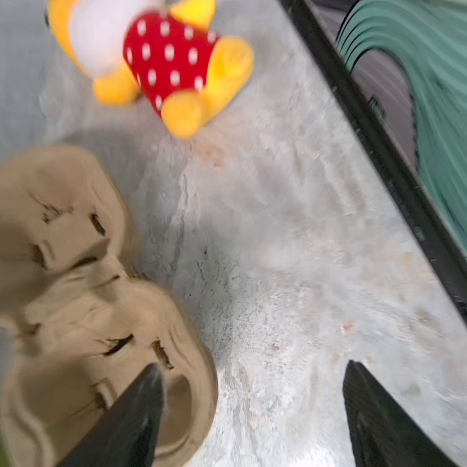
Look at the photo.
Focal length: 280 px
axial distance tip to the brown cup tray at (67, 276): 83 mm
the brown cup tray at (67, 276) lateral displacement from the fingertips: left 116 mm
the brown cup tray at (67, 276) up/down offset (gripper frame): down 23 mm
